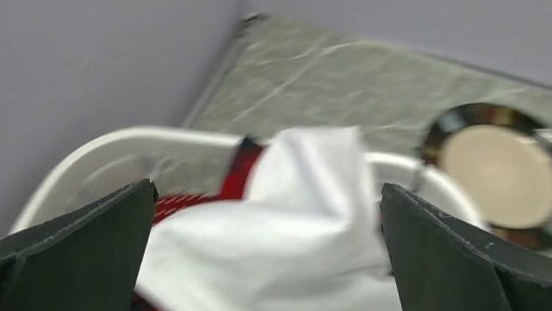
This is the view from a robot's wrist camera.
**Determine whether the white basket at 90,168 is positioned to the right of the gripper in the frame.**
No.

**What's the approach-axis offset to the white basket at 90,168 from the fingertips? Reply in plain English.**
For the fingertips to be even with the white basket at 90,168, the arm must advance 14.2cm.

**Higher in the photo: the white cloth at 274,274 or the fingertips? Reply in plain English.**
The fingertips are higher in the photo.

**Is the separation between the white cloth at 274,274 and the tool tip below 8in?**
Yes.

